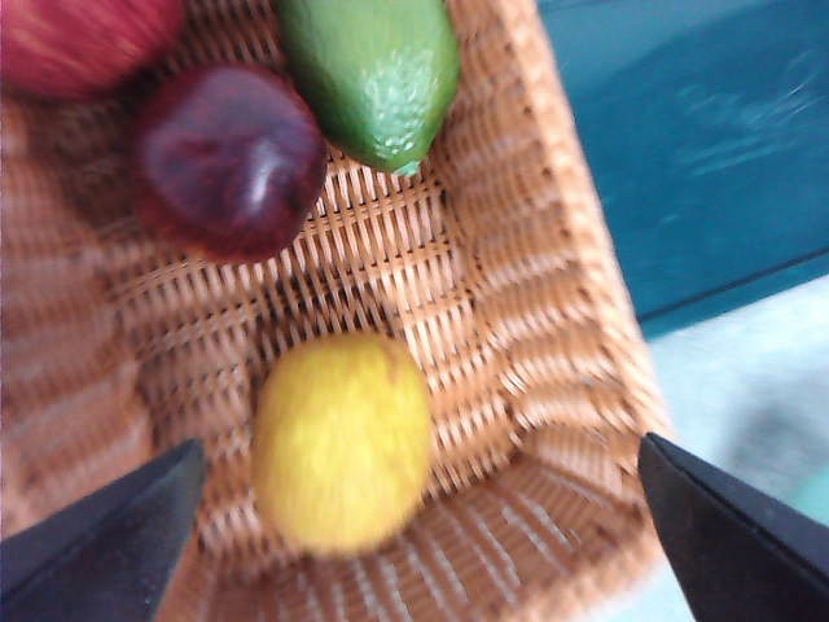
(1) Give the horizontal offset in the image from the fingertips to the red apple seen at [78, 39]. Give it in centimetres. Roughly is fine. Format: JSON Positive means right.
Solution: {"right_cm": -10}
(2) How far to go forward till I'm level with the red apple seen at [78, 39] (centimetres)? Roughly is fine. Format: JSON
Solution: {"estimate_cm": 7}
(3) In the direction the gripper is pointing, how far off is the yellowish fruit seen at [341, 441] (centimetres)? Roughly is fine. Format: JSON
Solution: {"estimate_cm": 5}
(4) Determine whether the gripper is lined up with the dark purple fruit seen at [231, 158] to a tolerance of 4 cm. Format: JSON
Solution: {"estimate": false}
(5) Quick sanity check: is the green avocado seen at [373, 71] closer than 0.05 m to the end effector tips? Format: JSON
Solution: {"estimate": false}
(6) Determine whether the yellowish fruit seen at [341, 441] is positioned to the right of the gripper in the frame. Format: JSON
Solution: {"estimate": false}
